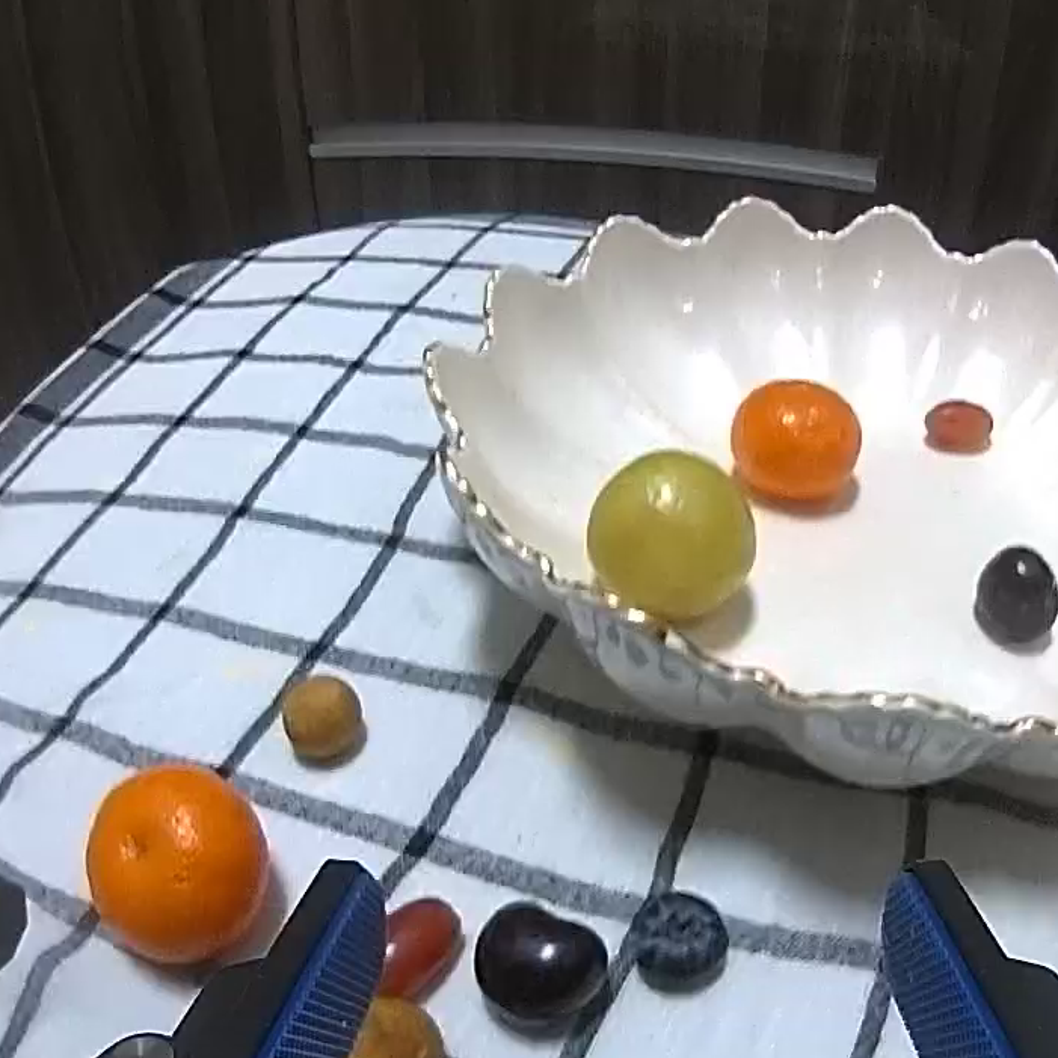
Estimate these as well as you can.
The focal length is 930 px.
Looking at this image, is the dark plum narrow enough for a gripper whose fingers open to 10 mm?
(1) Yes
(2) No
(2) No

For the brown longan to end up at the blueberry, does it shift right or left?
(1) left
(2) right
(2) right

in the frame, does the dark plum sit left or right of the brown longan?
(1) left
(2) right
(2) right

Getting the blueberry to the red cherry tomato seen at (420, 941) means moving it which way on screen, right or left?
(1) right
(2) left
(2) left

With respect to the picture, does the brown longan head down or up to reach the dark plum?
(1) down
(2) up
(1) down

Would the robot find the blueberry narrow enough for its fingers, which open to 51 mm?
(1) No
(2) Yes
(2) Yes

